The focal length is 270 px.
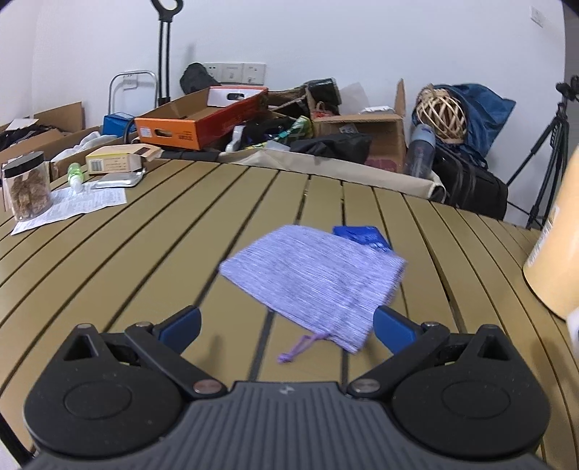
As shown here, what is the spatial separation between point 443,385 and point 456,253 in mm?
328

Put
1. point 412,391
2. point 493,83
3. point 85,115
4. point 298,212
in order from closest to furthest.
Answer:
point 412,391
point 298,212
point 493,83
point 85,115

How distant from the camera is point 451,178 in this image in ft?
1.61

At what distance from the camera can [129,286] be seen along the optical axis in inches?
8.45

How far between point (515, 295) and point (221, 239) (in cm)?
37.7

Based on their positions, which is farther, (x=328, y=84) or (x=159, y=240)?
(x=328, y=84)

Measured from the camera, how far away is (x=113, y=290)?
205mm

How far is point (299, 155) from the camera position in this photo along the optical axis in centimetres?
52.7

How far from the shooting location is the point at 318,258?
235mm

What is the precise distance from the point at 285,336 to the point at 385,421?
0.15 meters

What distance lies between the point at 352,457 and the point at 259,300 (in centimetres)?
18.6

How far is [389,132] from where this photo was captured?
23.24 inches

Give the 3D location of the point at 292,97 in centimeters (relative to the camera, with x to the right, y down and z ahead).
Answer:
(1.5, -49.8, 83.8)

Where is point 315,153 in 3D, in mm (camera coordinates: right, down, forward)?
(53, -175, 515)

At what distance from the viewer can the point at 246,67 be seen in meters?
0.89

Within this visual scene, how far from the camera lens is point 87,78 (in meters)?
0.90

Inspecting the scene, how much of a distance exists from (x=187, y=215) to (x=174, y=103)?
0.56m

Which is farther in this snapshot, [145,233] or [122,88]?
[122,88]

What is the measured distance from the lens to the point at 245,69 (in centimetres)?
89.3

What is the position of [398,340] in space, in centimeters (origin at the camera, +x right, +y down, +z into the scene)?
(4.9, 4.5, 10.8)

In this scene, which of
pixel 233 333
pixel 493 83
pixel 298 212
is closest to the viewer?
pixel 233 333

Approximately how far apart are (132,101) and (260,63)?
0.63 m

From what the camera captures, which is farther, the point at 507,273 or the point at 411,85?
the point at 411,85
